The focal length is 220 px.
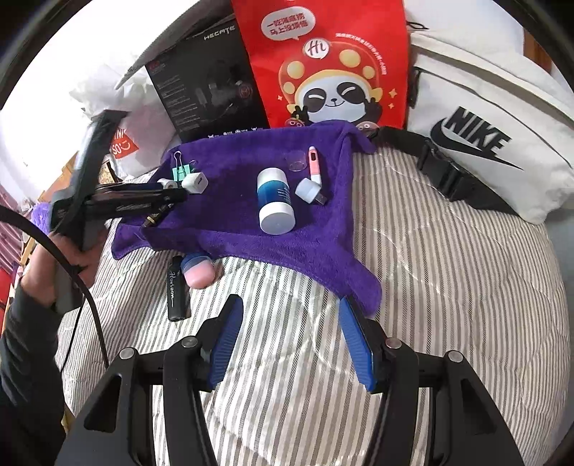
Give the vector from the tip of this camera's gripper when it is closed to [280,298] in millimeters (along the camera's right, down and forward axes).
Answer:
(-11, 13, 70)

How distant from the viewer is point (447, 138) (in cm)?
22.2

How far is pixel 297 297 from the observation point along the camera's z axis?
19.6 cm

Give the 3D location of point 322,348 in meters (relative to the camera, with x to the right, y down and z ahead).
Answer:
(0.025, 0.086, 0.166)

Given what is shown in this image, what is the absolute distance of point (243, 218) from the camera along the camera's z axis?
0.258 metres

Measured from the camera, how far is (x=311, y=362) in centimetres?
16.1

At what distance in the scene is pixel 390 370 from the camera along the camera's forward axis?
6.3 centimetres

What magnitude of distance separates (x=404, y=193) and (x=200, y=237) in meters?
0.240

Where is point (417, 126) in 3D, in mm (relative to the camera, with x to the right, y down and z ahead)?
(191, -178, 261)

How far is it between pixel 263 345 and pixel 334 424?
3.66 inches

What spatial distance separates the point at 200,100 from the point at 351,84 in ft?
0.865

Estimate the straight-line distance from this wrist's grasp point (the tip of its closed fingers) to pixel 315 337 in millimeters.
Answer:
64

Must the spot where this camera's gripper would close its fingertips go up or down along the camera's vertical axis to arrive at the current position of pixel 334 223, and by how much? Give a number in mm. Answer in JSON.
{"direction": "up", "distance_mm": 54}

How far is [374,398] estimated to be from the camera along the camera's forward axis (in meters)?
0.132

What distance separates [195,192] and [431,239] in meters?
0.320

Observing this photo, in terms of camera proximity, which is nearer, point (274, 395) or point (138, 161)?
point (274, 395)

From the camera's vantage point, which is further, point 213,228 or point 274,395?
point 213,228

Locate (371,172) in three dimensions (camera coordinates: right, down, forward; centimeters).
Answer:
(10.6, -9.5, 26.9)

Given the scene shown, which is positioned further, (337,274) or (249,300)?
(249,300)

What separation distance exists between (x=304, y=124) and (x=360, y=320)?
12.53 inches

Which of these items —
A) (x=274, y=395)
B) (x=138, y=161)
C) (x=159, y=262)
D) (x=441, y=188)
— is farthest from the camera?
(x=138, y=161)

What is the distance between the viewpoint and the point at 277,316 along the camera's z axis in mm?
190

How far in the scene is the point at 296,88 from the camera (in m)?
0.268

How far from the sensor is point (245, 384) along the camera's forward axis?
0.521 ft

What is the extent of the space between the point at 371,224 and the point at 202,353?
0.670 feet

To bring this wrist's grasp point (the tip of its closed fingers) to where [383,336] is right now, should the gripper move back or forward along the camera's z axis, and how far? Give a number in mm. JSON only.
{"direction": "back", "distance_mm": 49}

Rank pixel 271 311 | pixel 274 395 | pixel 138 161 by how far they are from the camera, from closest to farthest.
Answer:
pixel 274 395, pixel 271 311, pixel 138 161
